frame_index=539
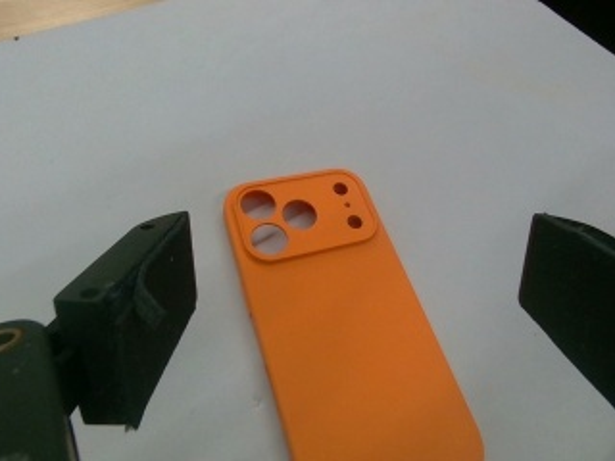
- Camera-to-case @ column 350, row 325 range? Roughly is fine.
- 7 inches.
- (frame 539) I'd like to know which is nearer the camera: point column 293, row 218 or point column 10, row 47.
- Point column 293, row 218.
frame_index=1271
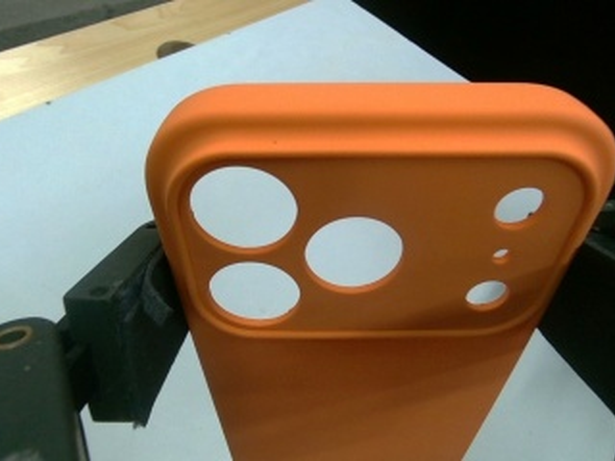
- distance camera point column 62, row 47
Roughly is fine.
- 16 inches.
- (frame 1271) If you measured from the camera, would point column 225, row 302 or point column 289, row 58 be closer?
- Point column 225, row 302.
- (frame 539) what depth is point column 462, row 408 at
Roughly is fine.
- 7 inches.
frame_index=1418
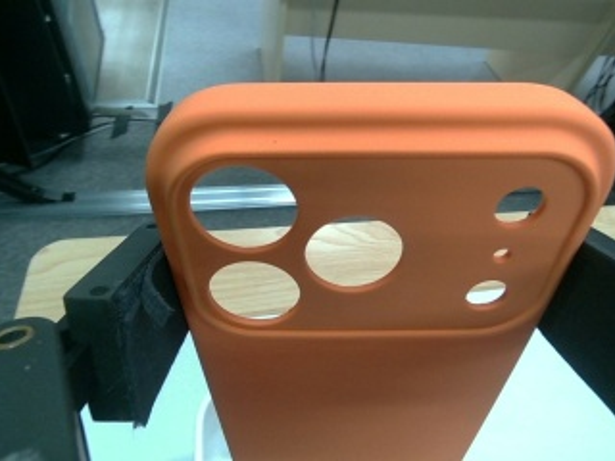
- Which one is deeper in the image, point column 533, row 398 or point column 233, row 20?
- Point column 233, row 20.
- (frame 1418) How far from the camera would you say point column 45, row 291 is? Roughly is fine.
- 13 inches.
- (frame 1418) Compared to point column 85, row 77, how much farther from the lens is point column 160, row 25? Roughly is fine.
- 28 inches.
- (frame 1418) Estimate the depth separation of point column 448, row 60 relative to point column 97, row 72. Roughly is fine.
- 21 inches.
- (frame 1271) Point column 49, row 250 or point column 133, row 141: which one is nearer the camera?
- Point column 49, row 250.
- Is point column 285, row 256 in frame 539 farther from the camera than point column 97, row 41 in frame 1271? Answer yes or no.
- No.
